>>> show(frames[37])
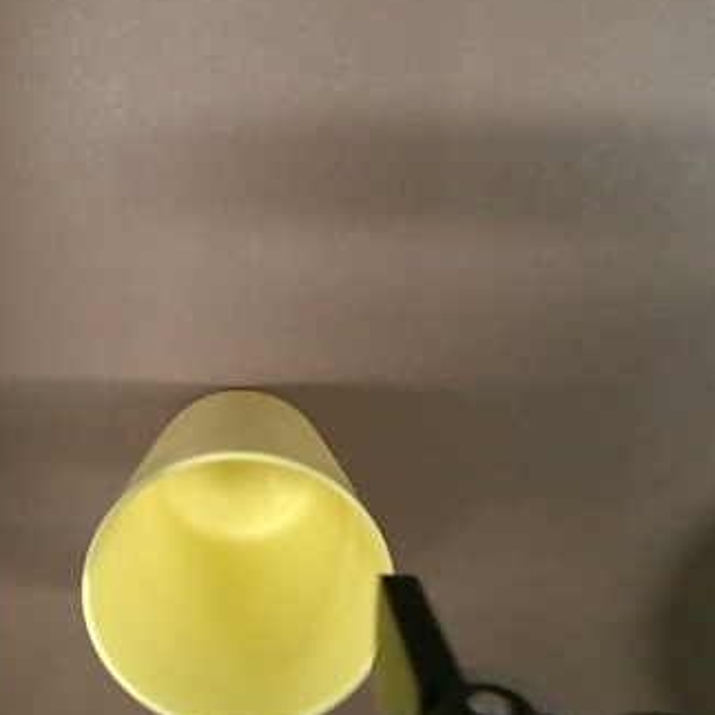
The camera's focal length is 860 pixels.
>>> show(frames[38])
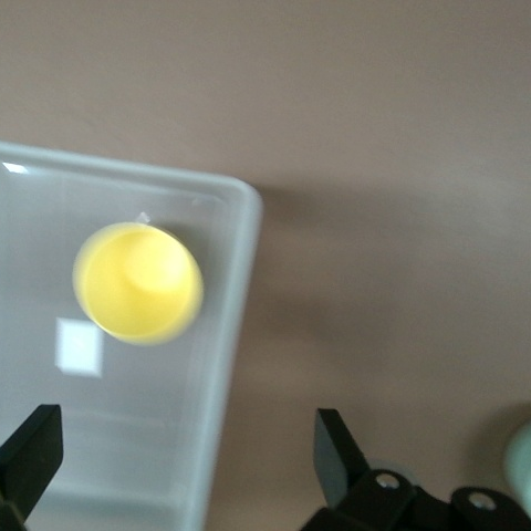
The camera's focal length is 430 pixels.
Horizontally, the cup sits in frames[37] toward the left.
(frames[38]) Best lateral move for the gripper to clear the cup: right.
